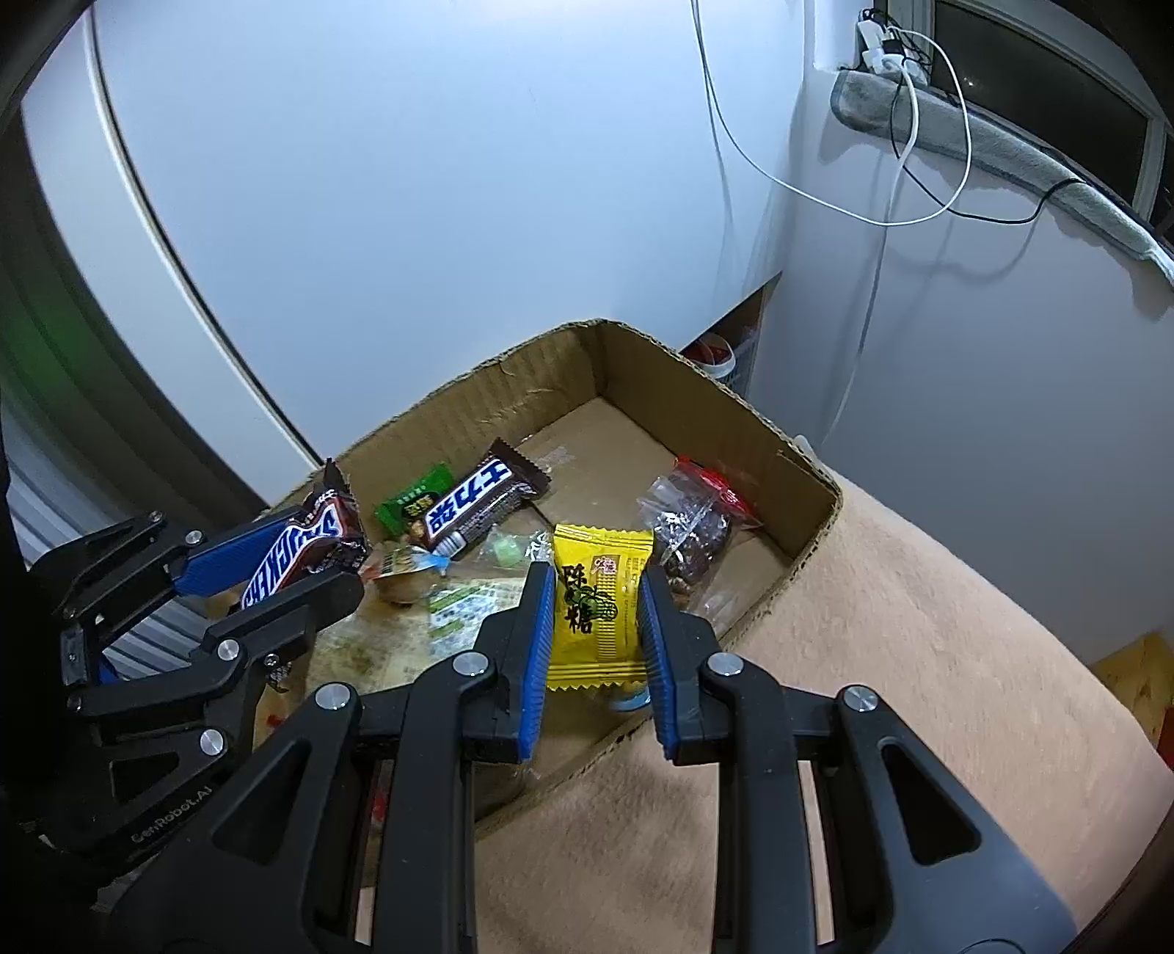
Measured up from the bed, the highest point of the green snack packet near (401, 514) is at 2.1 cm.
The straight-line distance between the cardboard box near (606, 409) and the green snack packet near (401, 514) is 13.3 cm.
